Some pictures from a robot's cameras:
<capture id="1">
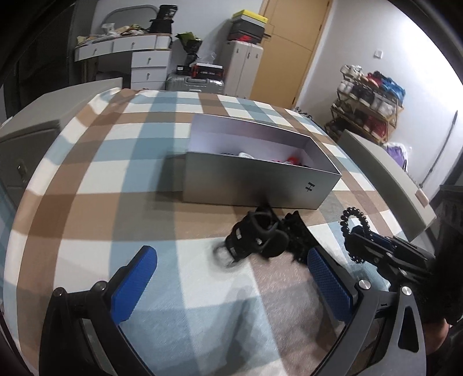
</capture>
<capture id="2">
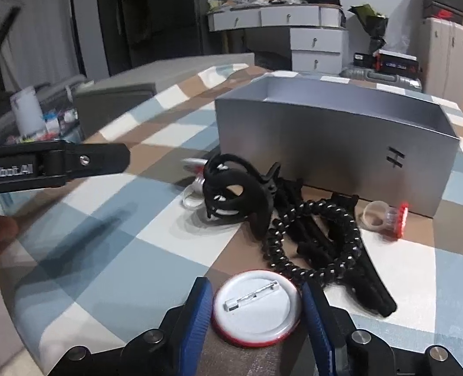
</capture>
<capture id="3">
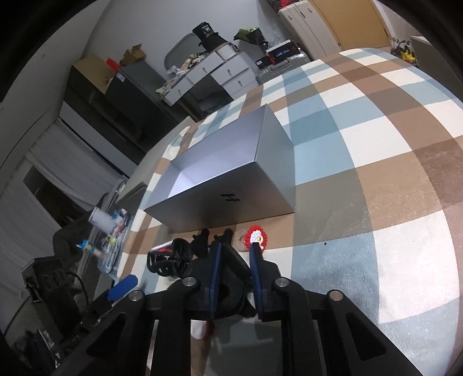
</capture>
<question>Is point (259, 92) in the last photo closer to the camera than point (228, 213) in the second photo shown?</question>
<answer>No</answer>
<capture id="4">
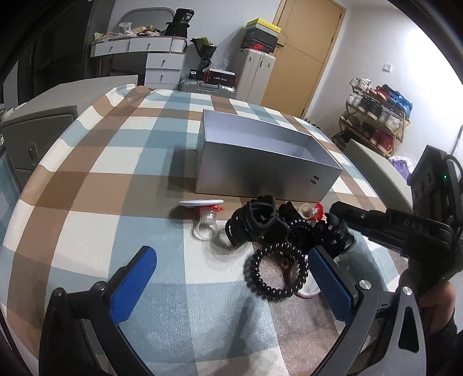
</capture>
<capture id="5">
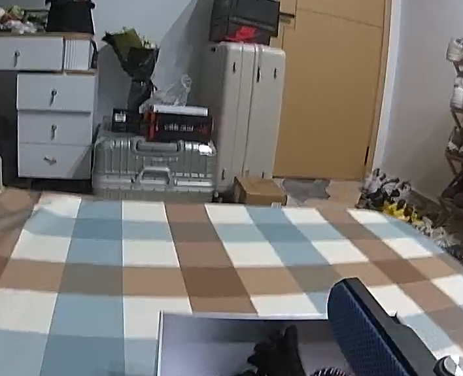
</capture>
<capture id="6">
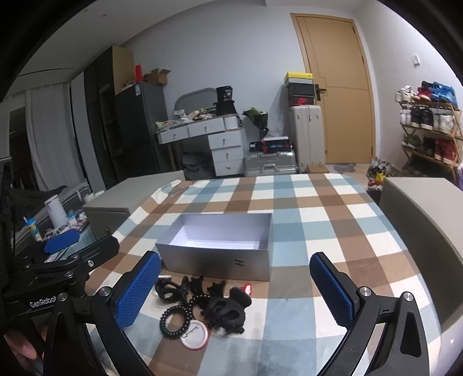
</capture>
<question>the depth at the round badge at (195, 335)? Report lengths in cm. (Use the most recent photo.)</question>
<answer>Roughly 16.9 centimetres</answer>
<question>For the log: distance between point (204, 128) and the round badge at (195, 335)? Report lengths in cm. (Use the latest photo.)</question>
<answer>Roughly 180.4 centimetres</answer>
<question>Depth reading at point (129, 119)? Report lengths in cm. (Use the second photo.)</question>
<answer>Roughly 39.6 centimetres</answer>
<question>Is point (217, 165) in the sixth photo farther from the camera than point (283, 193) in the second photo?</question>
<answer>Yes</answer>
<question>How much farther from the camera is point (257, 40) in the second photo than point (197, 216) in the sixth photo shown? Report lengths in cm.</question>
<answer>168.3 centimetres</answer>
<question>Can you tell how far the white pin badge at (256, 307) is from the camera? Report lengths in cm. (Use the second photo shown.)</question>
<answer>Roughly 11.4 centimetres</answer>
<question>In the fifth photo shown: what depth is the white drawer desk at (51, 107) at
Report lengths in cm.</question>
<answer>Roughly 155.5 centimetres</answer>
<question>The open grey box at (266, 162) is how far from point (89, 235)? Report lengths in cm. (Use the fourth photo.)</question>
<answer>Roughly 18.9 centimetres</answer>
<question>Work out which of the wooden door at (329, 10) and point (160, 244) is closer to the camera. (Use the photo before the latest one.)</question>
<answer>Point (160, 244)</answer>
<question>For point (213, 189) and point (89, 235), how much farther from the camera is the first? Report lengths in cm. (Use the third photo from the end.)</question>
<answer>Roughly 7.6 centimetres</answer>
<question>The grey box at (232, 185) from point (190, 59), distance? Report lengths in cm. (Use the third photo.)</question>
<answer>Roughly 194.2 centimetres</answer>
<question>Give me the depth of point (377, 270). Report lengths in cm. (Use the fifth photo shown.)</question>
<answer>Roughly 49.3 centimetres</answer>
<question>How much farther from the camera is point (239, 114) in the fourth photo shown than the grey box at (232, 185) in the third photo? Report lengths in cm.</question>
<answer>30.6 centimetres</answer>
